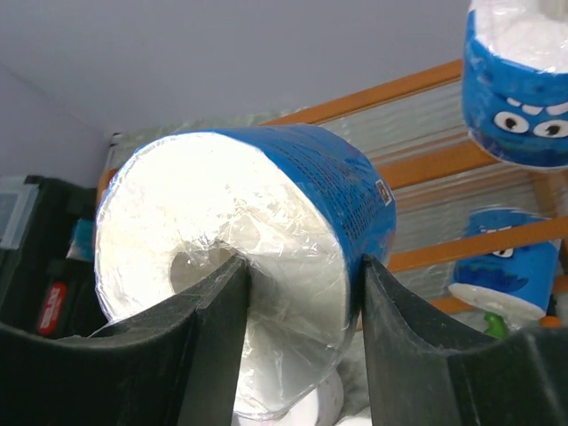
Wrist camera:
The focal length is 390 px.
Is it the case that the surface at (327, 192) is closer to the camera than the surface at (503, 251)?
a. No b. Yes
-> b.
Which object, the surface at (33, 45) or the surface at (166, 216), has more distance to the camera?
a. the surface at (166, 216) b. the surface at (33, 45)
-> b.
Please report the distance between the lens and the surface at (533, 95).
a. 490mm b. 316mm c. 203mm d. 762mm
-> c.
